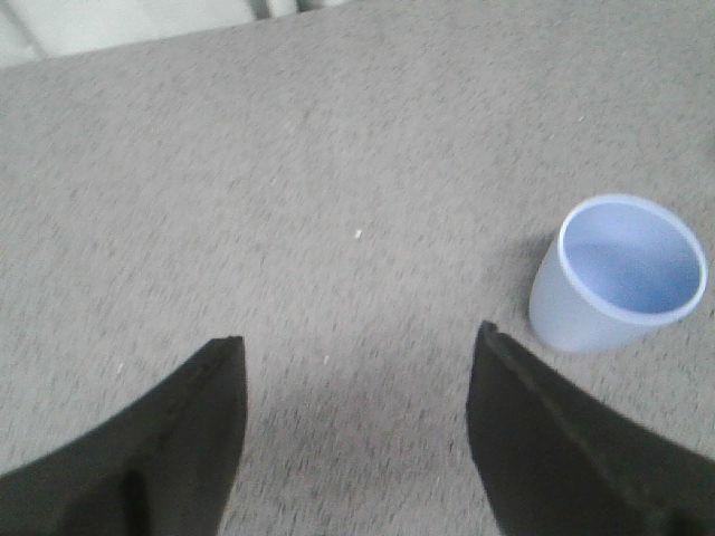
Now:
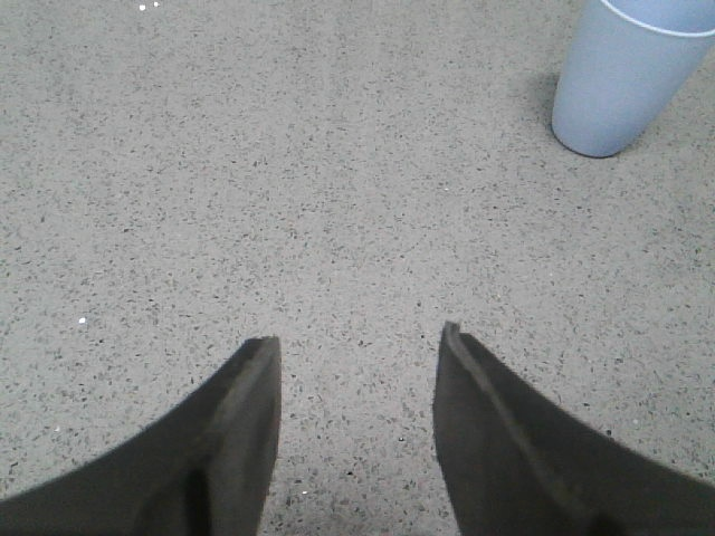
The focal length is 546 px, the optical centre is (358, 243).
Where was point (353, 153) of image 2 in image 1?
[329, 387]
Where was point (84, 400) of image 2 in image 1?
out of view
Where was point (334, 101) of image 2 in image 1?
[304, 314]
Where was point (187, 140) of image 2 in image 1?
hidden
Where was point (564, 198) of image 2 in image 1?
hidden
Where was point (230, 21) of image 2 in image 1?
[186, 216]
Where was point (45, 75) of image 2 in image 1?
[5, 330]
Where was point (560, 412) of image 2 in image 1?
on the gripper
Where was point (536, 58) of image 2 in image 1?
[507, 217]
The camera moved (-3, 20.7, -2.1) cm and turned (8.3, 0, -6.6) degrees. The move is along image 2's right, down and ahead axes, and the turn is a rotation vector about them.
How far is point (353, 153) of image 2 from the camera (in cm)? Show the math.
In image 1: (329, 387)
Lens distortion: small
Without the rotation = (329, 387) rotated by (-8.3, 0, 6.6) degrees = (306, 471)
Parallax in y = 471 - 153 = 318 px
Pixels from centre = 471 - 243 = 228 px
Depth = (focal length * move down - pixels from centre * move ahead) / parallax = (546 * 20.7 - 228 * (-2.1)) / 318 = (11302.2 - (-478.8)) / 318 = 11781 / 318 = 37.0 cm
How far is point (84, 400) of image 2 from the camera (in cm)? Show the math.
In image 1: out of view, so can't triangulate
Depth: about 26.1 cm
